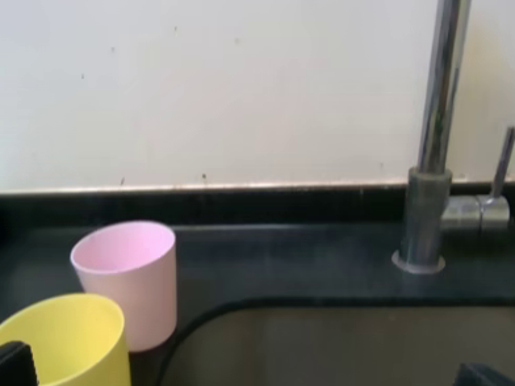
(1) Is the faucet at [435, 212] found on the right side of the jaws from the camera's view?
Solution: Yes.
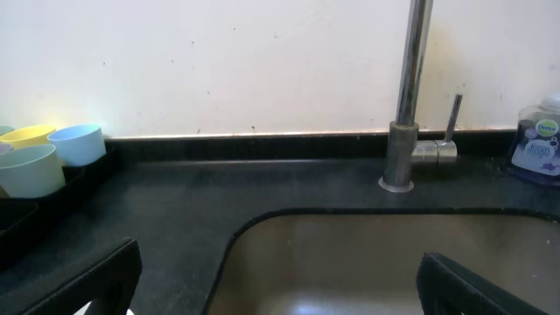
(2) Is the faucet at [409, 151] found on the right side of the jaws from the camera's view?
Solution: Yes.
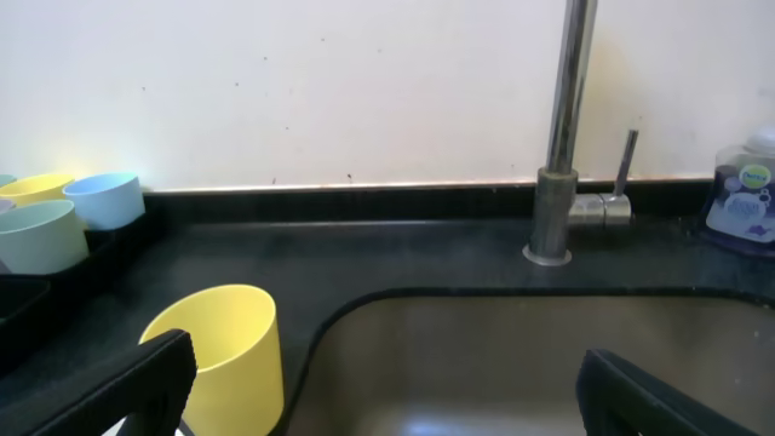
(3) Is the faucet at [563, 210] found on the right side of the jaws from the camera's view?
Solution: Yes.
